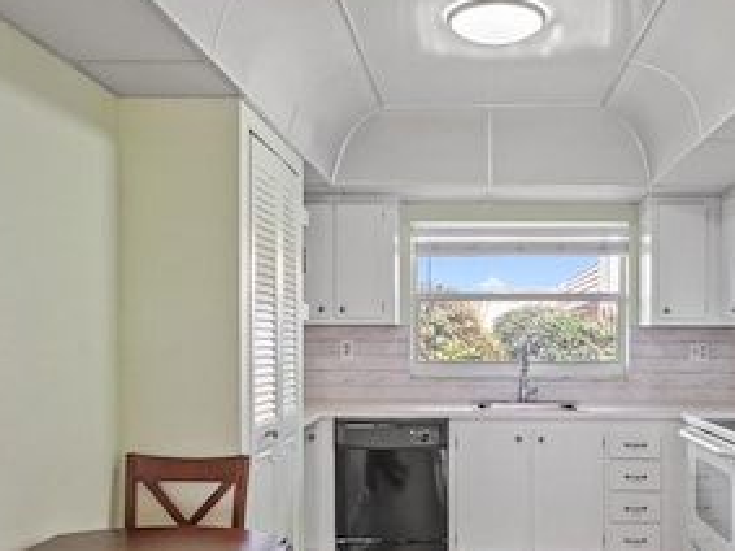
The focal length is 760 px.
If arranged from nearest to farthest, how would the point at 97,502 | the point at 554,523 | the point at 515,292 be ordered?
the point at 97,502 < the point at 554,523 < the point at 515,292

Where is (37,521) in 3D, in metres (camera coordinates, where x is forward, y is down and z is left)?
(2.24, 0.70, 0.91)

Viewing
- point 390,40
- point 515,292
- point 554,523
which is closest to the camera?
point 390,40

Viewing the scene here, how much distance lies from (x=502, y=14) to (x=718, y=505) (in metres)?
2.18

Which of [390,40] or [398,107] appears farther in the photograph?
[398,107]

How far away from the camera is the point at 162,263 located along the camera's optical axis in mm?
2743

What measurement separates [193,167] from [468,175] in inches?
71.8

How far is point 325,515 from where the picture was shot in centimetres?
417

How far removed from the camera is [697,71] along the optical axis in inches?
114

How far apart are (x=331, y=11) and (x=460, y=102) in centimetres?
117

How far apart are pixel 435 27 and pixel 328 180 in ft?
4.20

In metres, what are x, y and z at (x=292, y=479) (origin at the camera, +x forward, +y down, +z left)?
(3.33, 0.90, 0.31)

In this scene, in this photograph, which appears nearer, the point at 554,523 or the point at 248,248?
the point at 248,248

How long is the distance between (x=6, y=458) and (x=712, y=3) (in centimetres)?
251

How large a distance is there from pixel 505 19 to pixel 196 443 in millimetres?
1821

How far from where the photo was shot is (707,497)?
10.5 feet

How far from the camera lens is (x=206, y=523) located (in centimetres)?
265

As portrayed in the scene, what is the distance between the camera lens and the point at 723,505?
2968 millimetres

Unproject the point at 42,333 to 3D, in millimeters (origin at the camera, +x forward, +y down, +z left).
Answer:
(2295, 178, 896)

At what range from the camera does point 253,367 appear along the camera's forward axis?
2.82 meters

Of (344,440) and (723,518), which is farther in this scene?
(344,440)

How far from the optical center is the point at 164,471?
2.58m

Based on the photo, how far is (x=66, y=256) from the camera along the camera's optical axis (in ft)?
7.98
